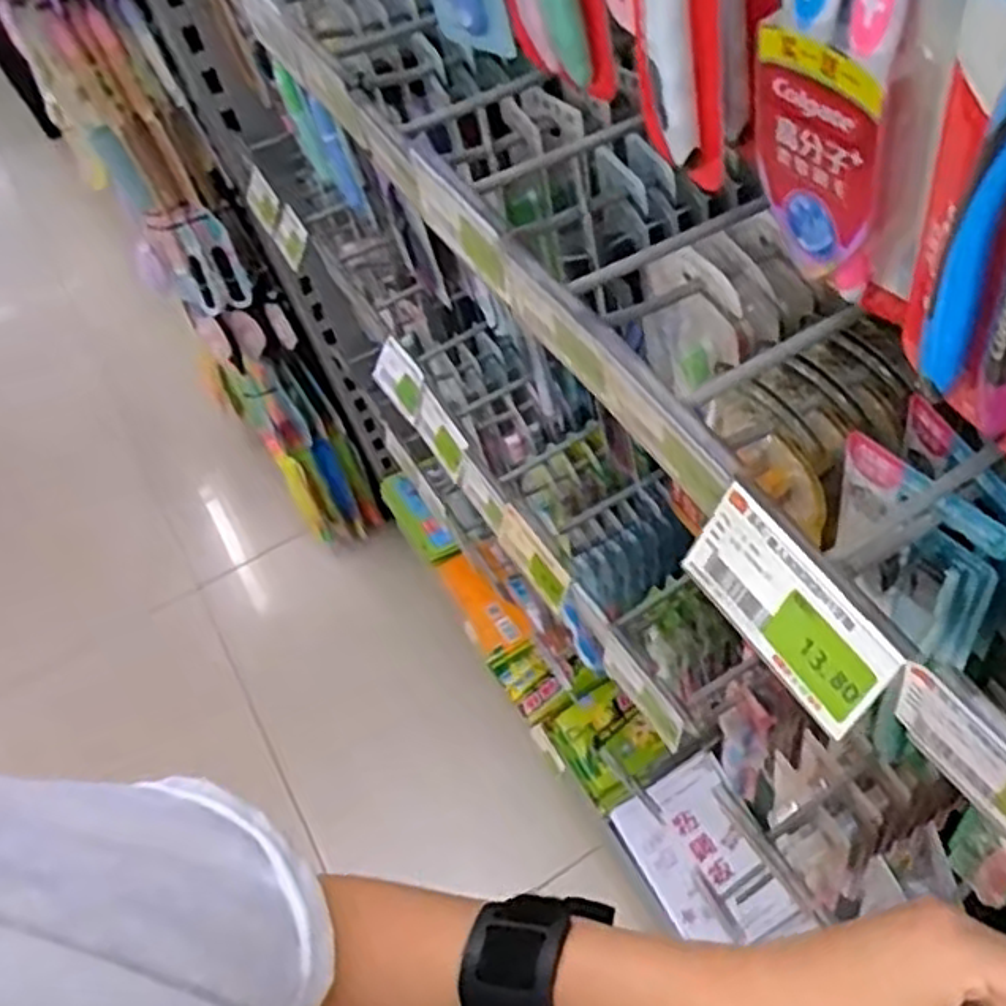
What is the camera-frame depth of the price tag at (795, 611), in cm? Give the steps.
Edge pixels: (705, 524), (873, 703)
Physical size across the view ~ 8.0 cm
Size in pixels = sqrt((873 - 705)**2 + (703 - 524)**2) = 245 px
Focal length ~ 930 px
Distance = focal length * physical size / size in pixels = 930 * 8.0 / 245 = 30.4 cm
